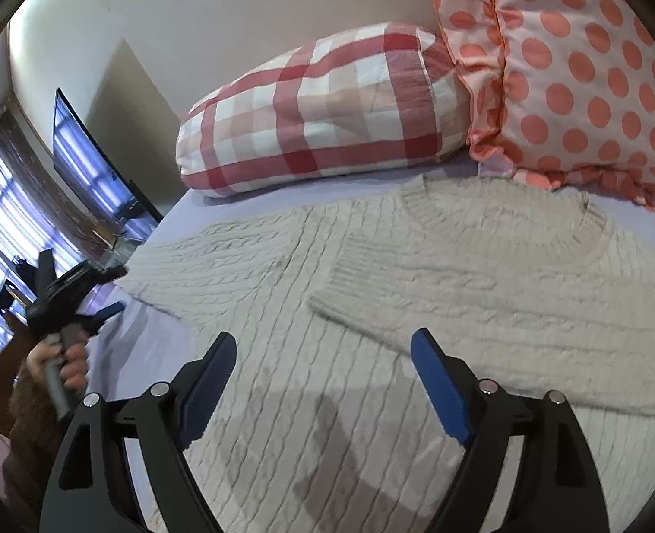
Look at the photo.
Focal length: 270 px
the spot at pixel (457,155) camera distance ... 242 mm
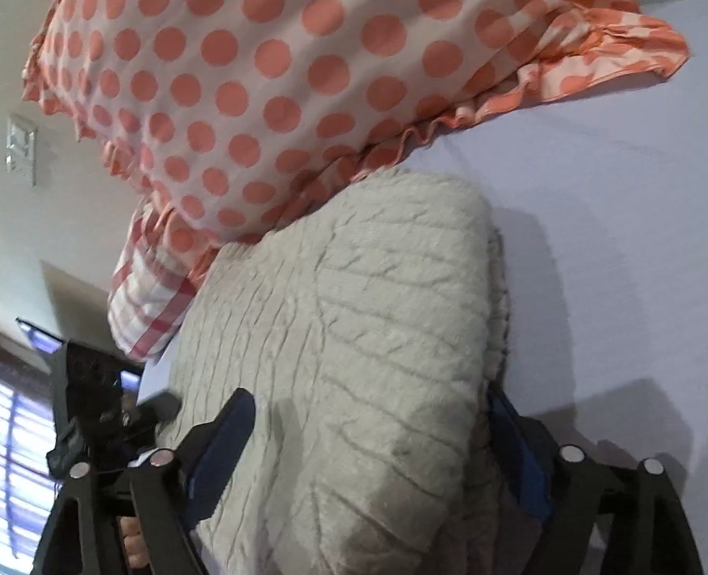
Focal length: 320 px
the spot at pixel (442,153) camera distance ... 194 mm
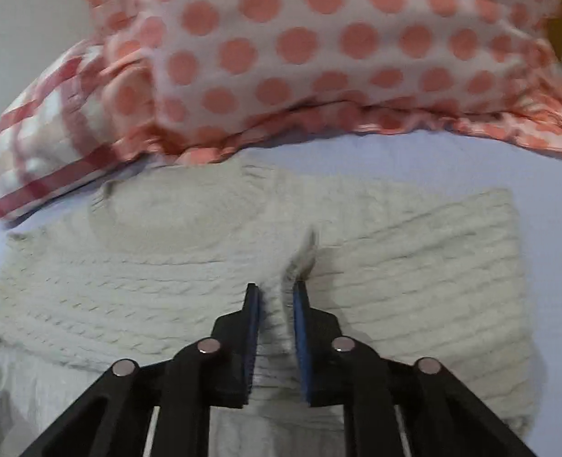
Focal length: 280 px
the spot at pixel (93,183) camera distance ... 283 mm
